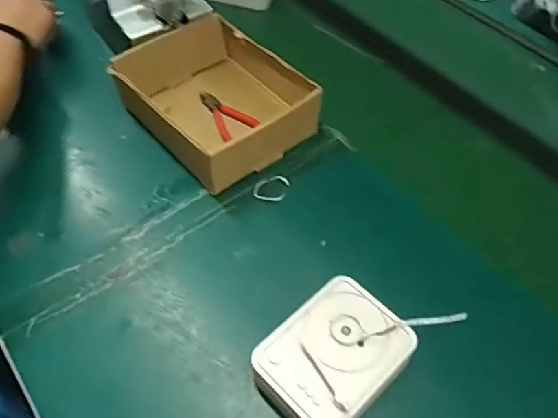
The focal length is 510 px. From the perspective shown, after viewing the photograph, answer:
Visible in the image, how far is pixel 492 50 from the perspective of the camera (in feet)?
2.920

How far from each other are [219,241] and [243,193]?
69 mm

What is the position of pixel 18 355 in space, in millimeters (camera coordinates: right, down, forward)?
(-247, 139, 486)

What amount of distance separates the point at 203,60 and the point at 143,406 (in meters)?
0.456

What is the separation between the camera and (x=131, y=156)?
0.637 metres

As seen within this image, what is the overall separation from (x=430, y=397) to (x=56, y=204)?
1.581 feet

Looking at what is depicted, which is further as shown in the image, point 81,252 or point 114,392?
point 81,252

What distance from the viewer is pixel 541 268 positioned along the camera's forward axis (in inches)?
22.41

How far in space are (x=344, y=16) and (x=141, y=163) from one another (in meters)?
0.487

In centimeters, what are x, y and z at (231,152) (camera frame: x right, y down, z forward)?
(-5.2, -6.2, 56.2)

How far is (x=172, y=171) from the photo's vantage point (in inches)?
24.12

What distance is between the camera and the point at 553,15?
31.55 inches

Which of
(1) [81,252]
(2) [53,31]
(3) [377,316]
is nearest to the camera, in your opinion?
(3) [377,316]

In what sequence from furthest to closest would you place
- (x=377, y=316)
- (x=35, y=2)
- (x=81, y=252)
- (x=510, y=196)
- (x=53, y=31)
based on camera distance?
(x=53, y=31)
(x=35, y=2)
(x=510, y=196)
(x=81, y=252)
(x=377, y=316)

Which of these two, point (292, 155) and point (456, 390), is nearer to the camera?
point (456, 390)

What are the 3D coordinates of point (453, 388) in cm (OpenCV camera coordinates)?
(19.3, 19.9, 56.4)

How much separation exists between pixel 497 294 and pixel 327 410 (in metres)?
0.281

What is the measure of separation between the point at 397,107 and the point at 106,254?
40.9cm

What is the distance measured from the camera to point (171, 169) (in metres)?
0.615

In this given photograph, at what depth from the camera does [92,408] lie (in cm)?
45.8

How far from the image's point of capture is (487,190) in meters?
0.625

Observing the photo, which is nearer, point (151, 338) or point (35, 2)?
point (151, 338)

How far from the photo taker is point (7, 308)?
0.512 meters
